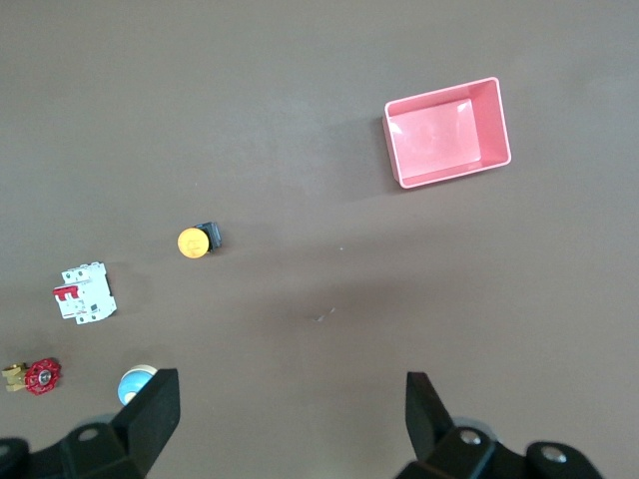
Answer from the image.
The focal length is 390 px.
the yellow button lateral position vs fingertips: left: 14.9 centimetres
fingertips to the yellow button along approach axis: 33.6 centimetres
